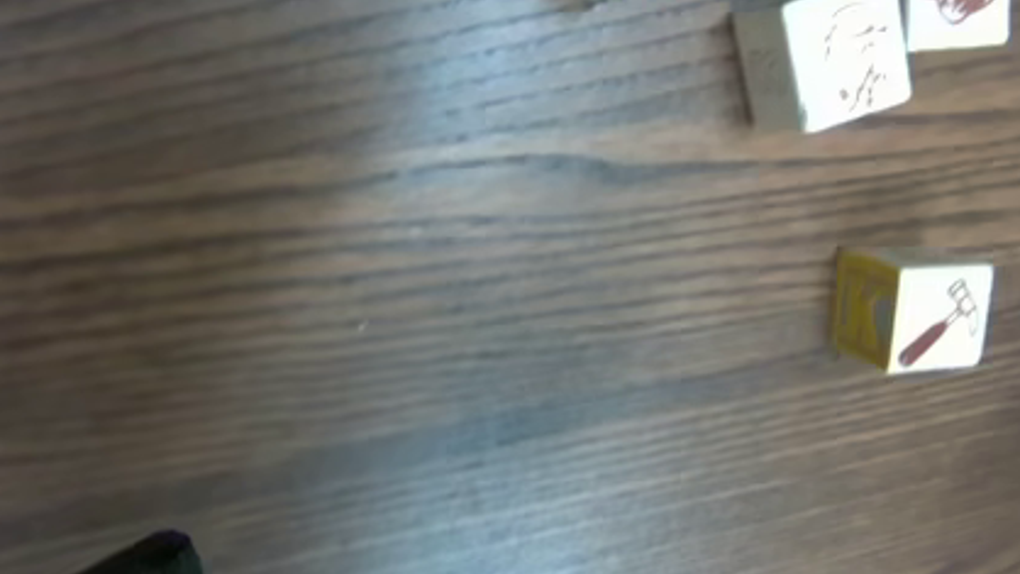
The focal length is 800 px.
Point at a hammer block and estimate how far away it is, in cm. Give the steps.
Position in the image: (913, 294)
Endpoints: (833, 309), (986, 314)
Size in the image = √((986 - 833)² + (314 - 309)²) = 153 px
Actual size ≈ 4.1 cm
Distance from the camera = focal length × actual size / size in the image = 800 × 4.1 / 153 = 21.4 cm
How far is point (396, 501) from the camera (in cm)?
21.3
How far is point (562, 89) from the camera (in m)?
0.20
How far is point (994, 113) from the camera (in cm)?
23.7
